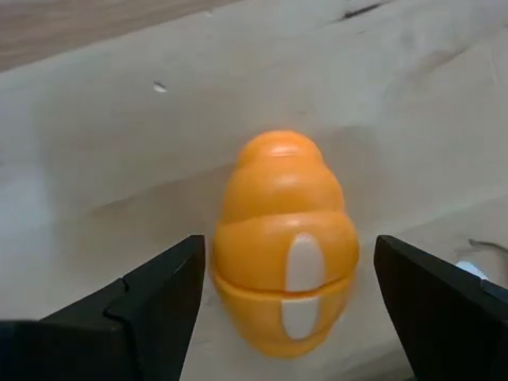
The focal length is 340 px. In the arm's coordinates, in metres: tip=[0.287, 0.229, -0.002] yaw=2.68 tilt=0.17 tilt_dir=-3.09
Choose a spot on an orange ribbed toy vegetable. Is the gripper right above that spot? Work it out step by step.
Orange ribbed toy vegetable: at (286, 239)
Going straight down, the gripper lands at: (297, 253)
Offset right in the image ≈ -0.008 m
Offset up in the image ≈ 0.013 m
Image right, in the arm's axes = (cos(yaw), sin(yaw)) = (cos(2.68), sin(2.68)) = (-0.895, 0.445)
Image up, in the arm's axes = (-sin(yaw), cos(yaw)) = (-0.445, -0.895)
Move = offset right × image right + offset up × image up = -0.008 × (-0.895, 0.445) + 0.013 × (-0.445, -0.895) = (0.001, -0.015) m
Goal = tip + move = (0.287, 0.229) + (0.001, -0.015) = (0.288, 0.214) m
Distance to move = √(0.001² + (-0.015)²) = 0.015 m
Lined up (within 0.02 m)? 0.015 < 0.02, so yes
